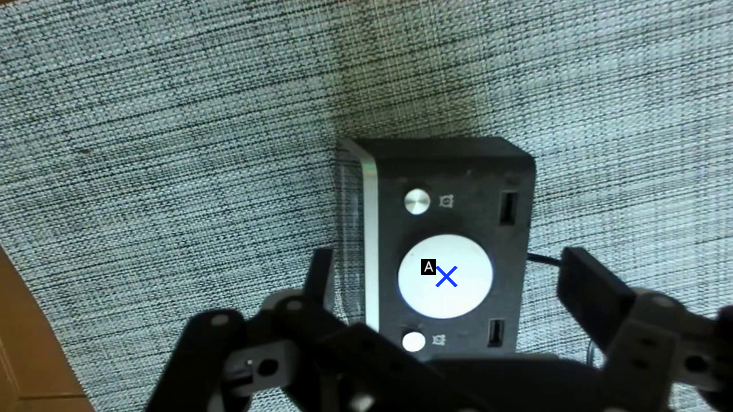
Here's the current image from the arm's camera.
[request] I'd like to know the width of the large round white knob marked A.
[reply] 40 mm
